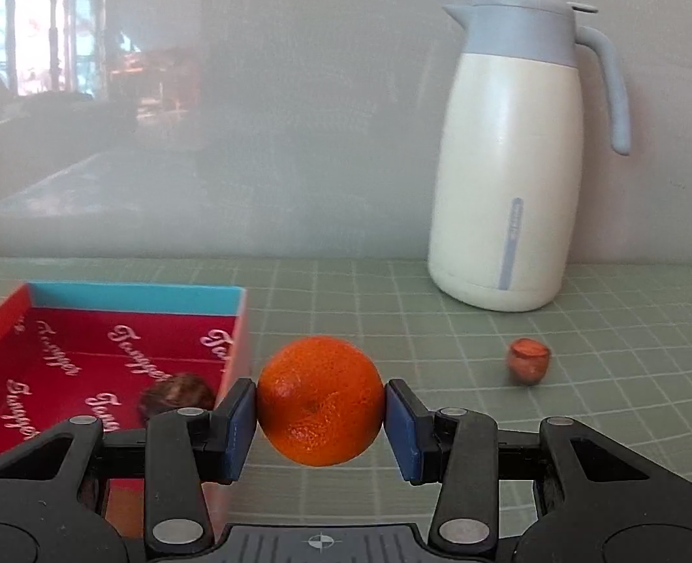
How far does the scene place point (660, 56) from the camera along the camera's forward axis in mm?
414

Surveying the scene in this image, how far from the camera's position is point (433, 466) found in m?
0.10

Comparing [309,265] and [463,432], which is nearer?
[463,432]

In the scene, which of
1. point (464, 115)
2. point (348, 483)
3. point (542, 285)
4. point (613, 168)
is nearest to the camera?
point (348, 483)

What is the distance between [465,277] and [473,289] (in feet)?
0.04

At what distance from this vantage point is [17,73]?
16.32 inches

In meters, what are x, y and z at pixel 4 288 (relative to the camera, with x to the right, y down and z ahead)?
(-0.326, 0.008, 0.385)

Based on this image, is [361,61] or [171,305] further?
[361,61]

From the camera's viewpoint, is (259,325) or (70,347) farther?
(259,325)

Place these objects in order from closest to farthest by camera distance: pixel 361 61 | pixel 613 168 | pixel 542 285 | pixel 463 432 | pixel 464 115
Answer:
pixel 463 432
pixel 464 115
pixel 542 285
pixel 361 61
pixel 613 168

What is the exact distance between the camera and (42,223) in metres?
0.49

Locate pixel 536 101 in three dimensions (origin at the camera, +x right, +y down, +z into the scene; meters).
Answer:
(0.143, -0.132, 0.327)

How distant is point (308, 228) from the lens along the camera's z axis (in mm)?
498

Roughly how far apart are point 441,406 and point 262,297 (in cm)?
18.2

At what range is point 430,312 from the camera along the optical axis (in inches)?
15.44

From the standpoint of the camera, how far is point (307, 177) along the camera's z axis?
1.563 ft

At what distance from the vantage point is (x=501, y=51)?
1.061 ft

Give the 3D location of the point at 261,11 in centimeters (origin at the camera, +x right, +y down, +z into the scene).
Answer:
(-7.7, -25.5, 40.6)

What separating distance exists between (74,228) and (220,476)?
49.7 centimetres

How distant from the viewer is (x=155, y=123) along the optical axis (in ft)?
1.47

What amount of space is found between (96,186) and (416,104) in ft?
1.14

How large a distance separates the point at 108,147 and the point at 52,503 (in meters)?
0.48

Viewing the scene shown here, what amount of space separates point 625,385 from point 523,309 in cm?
11.3
